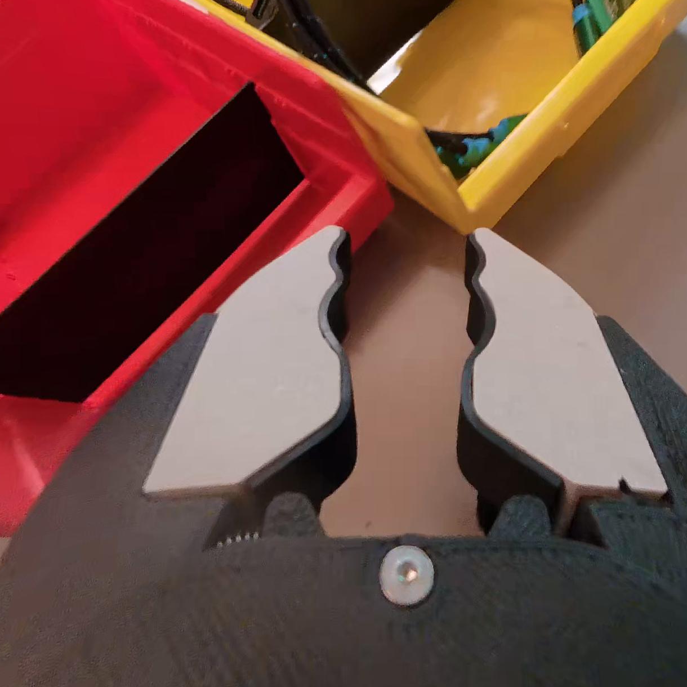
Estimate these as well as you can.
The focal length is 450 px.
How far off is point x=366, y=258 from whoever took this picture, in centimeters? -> 25.9cm
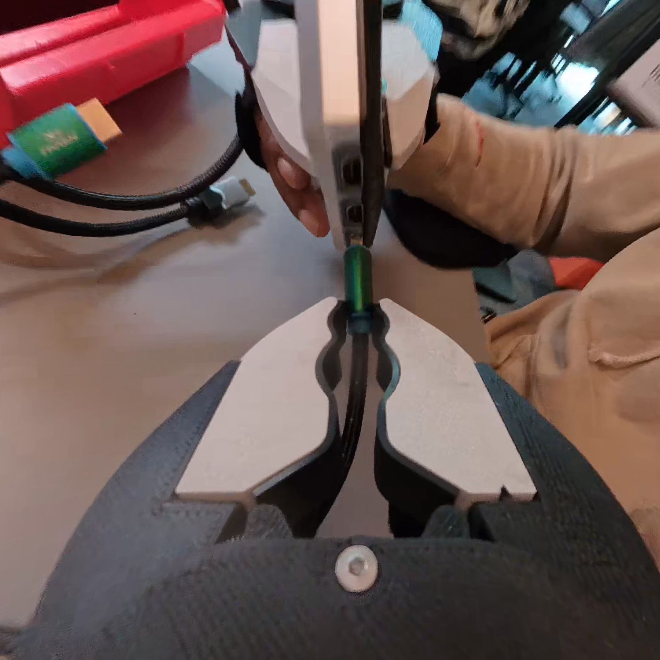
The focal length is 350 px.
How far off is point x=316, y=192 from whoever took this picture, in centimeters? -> 17.1cm
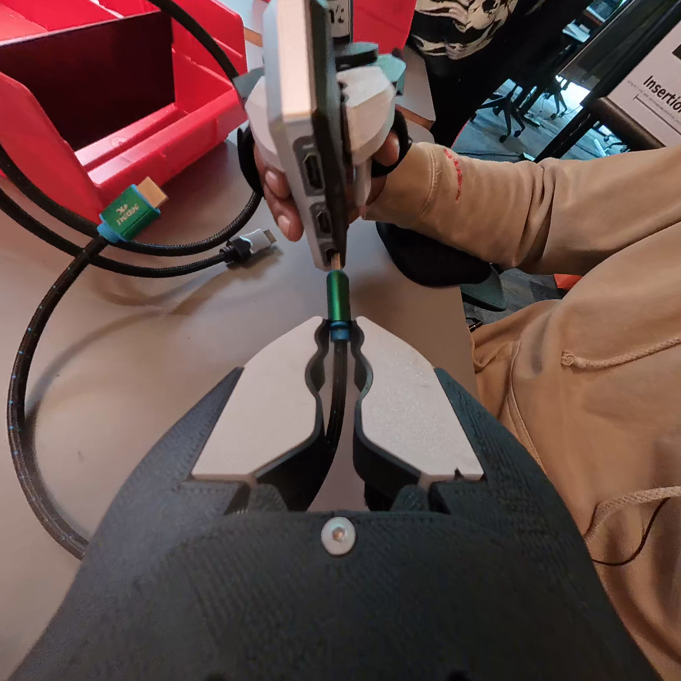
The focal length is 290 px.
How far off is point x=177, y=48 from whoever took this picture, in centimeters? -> 27.8cm
